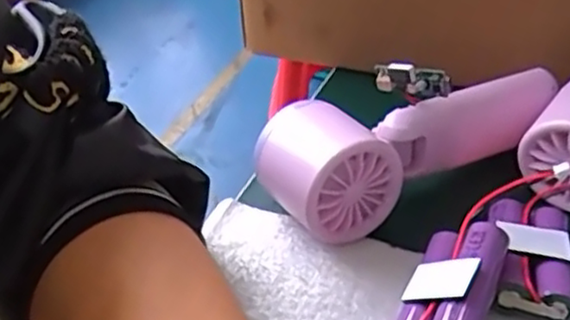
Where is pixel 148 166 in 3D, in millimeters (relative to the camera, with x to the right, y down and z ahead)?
(-60, 3, 299)

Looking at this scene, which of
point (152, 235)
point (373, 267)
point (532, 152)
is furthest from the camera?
point (532, 152)

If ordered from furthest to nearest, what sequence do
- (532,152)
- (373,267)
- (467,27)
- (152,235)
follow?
(467,27)
(532,152)
(373,267)
(152,235)

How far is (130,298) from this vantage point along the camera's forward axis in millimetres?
247

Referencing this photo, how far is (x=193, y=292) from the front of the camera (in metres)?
0.260

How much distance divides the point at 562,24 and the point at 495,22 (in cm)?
5.7

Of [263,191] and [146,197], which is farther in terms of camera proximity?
[263,191]

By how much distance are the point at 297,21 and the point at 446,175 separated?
14.6 centimetres

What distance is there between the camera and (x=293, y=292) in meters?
0.314

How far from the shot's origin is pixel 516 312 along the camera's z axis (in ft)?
0.970

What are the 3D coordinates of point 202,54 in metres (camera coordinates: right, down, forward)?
(-0.260, -0.331, 2.146)

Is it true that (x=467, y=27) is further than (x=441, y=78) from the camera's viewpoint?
Yes

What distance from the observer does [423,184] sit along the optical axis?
0.369 m

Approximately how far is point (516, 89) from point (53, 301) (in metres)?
0.258

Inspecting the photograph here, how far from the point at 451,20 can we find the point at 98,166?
1.434 feet

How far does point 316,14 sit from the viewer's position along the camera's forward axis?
1.443 ft

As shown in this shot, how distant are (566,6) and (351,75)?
20.0 centimetres

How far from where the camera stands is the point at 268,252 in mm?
334

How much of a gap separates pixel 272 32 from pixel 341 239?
185 mm

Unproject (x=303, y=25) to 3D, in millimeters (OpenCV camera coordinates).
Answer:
(12, -87, 447)

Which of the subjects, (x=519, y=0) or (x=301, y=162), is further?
(x=519, y=0)

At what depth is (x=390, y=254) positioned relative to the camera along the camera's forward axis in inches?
12.95

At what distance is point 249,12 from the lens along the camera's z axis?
0.473 meters
